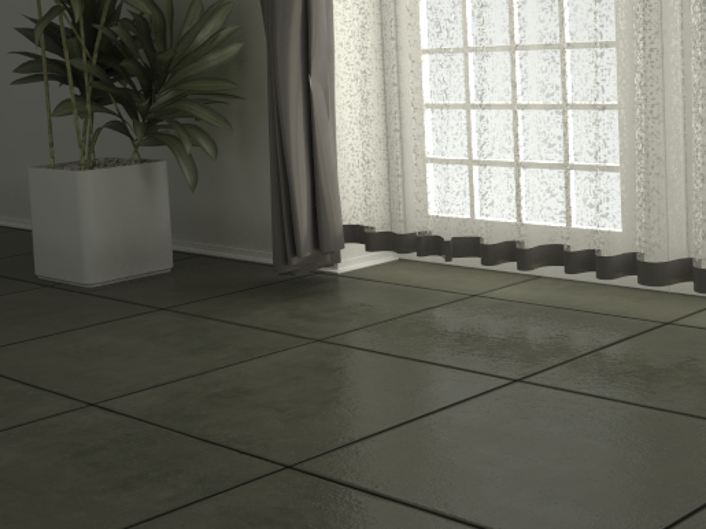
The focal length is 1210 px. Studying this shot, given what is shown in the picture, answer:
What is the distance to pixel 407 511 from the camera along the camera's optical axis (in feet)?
6.02

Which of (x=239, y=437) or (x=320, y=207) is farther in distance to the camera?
(x=320, y=207)

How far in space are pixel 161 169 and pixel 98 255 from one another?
34 cm

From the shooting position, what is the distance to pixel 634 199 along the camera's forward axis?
115 inches

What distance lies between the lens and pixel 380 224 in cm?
347

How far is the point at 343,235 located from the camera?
11.2 feet

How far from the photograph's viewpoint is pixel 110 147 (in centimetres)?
451

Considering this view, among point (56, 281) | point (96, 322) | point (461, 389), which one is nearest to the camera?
point (461, 389)

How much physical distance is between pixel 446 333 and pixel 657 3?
0.91 m

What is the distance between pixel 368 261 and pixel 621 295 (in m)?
0.91

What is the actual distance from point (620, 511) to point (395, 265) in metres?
2.04

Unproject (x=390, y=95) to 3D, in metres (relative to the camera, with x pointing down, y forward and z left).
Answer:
(-0.48, 3.38, -0.10)

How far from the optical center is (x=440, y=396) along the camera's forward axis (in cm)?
239

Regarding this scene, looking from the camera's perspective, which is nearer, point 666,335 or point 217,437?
point 217,437

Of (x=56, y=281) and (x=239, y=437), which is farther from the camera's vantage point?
(x=56, y=281)

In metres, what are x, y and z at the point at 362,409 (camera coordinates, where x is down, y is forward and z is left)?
(0.27, 2.34, -0.02)

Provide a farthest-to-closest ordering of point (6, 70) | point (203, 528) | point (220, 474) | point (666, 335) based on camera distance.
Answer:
point (6, 70) → point (666, 335) → point (220, 474) → point (203, 528)

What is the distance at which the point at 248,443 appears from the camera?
2181mm

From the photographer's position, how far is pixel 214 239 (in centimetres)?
415

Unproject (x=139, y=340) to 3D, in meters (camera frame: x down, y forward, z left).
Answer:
(0.18, 2.98, 0.52)

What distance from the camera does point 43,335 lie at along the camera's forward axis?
3.09 m

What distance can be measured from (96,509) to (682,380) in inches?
46.0

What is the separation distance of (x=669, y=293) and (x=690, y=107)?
0.60m
